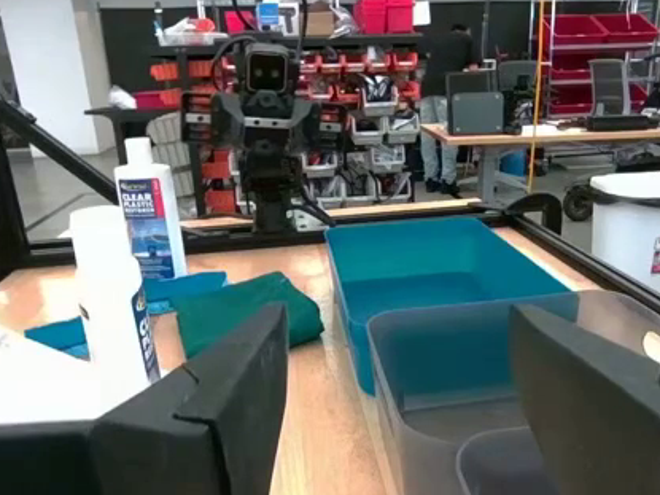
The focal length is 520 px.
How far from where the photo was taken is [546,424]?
89 millimetres

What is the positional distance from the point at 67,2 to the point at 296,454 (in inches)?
216.94

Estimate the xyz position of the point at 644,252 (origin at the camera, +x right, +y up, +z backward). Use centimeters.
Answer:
(127.0, -1.9, -199.7)

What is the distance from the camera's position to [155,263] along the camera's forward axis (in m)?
0.595

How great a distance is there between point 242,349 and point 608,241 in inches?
91.25

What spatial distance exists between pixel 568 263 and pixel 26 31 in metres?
5.566

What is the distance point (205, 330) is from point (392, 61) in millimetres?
2000

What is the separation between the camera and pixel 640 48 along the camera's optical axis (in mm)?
4451

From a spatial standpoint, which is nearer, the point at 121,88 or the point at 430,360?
the point at 430,360

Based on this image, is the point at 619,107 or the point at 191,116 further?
the point at 619,107

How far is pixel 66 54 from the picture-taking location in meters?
4.854

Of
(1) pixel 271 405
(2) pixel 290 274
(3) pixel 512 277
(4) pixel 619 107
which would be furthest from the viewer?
(4) pixel 619 107

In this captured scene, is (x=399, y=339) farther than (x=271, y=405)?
Yes

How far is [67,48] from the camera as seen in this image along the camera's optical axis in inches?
190.40

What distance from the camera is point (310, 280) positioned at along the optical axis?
640 millimetres

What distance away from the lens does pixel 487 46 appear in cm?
490.6

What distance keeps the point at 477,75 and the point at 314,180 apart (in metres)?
0.911

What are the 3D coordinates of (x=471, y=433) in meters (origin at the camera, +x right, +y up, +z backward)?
(0.100, -0.130, -0.358)

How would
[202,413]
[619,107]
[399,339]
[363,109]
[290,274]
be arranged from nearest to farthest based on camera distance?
[202,413] < [399,339] < [290,274] < [363,109] < [619,107]

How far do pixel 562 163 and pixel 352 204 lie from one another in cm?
261.6

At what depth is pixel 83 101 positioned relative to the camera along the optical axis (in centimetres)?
499.4

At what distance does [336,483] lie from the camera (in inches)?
12.74

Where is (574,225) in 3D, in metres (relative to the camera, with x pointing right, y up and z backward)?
(1.620, 0.147, -3.304)
